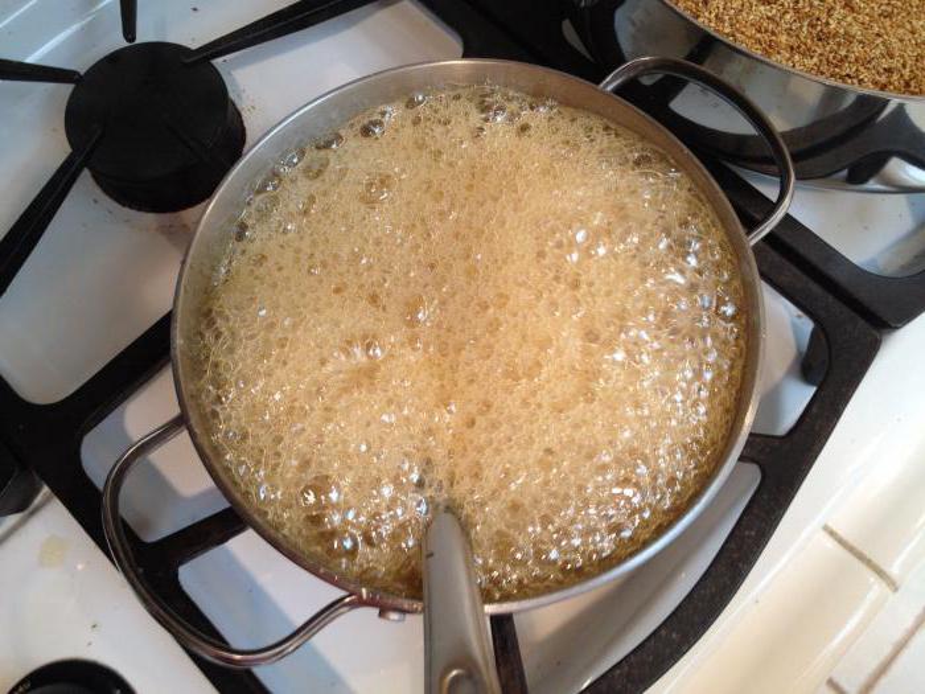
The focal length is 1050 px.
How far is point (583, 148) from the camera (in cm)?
48.4
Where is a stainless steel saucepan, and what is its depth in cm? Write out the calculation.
Position in the image: (336, 116)
Opposite edges: (114, 555), (727, 85)
Size in the image = sqrt((727 - 114)**2 + (555 - 85)**2) = 772 px
Physical size ~ 33.7 cm
Distance = focal length * physical size / size in the image = 1050 * 33.7 / 772 = 45.8 cm
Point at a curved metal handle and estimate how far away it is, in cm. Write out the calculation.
Position in the image: (161, 608)
Opposite edges: (106, 479), (275, 661)
Size in the image = sqrt((275 - 106)**2 + (661 - 479)**2) = 248 px
Physical size ~ 9.6 cm
Distance = focal length * physical size / size in the image = 1050 * 9.6 / 248 = 40.6 cm
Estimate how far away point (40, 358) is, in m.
0.501
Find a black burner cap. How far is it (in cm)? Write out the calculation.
Position in the image: (155, 126)
Opposite edges: (86, 72), (221, 179)
Size in the image = sqrt((221 - 86)**2 + (179 - 72)**2) = 172 px
Physical size ~ 8.2 cm
Distance = focal length * physical size / size in the image = 1050 * 8.2 / 172 = 50.1 cm
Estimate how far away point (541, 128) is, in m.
0.488
